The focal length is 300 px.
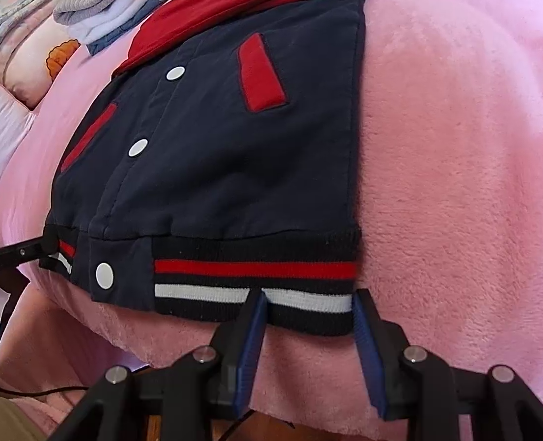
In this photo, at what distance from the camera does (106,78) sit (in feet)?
1.21

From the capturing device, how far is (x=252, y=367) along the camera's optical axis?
0.274 ft

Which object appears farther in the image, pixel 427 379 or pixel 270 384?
pixel 270 384

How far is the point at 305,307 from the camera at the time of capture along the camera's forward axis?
0.358ft

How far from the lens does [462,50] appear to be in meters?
0.12

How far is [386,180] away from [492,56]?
10.3cm

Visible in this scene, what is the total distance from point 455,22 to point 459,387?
19.6 centimetres

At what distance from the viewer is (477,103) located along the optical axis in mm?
109

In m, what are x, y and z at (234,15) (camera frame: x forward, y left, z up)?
(0.233, 0.041, 0.190)

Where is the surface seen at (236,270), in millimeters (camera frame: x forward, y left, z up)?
(123, 15, -21)

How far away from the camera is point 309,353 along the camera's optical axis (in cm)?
11.1

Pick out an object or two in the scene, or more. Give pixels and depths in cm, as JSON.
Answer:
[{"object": "navy varsity jacket", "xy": [219, 155], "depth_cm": 13.9}, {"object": "pink plush bed", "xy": [528, 125], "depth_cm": 9.3}]

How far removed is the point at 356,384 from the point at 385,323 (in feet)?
0.11

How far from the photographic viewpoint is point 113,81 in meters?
0.29

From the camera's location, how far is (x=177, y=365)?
7.3cm

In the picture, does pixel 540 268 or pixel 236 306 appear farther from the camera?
pixel 236 306

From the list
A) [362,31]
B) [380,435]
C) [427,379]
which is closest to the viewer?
[427,379]

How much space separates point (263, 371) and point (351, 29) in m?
0.20
